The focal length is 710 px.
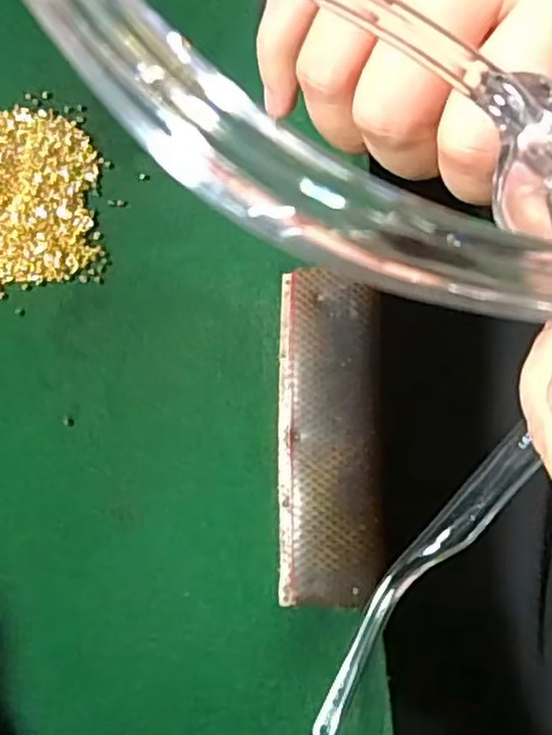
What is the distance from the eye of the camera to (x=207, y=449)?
10.08 inches

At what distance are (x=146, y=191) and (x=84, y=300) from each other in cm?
4.9

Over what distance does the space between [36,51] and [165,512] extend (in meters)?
0.190

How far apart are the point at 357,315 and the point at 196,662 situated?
13.3 cm

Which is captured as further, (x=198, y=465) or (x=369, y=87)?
(x=198, y=465)

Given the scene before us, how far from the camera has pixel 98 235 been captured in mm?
266

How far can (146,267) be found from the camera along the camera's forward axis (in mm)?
267

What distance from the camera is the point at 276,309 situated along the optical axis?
0.264 m

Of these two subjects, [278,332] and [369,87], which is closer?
[369,87]

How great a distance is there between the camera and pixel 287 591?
0.250 metres

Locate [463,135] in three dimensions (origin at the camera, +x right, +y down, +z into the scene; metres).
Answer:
(0.038, -0.047, 0.143)

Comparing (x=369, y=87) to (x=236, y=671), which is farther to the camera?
(x=236, y=671)

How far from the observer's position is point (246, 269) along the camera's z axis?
0.883 ft

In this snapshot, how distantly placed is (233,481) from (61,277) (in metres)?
0.100

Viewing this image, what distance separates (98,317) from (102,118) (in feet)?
0.268

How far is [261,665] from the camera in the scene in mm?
249

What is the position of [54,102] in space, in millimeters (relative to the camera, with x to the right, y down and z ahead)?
(-89, -106, 272)

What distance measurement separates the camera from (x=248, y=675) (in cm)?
24.8

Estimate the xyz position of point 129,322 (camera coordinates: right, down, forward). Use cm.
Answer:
(-5.5, -1.7, 26.0)

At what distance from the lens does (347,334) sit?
26.0 centimetres

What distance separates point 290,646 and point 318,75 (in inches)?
7.32
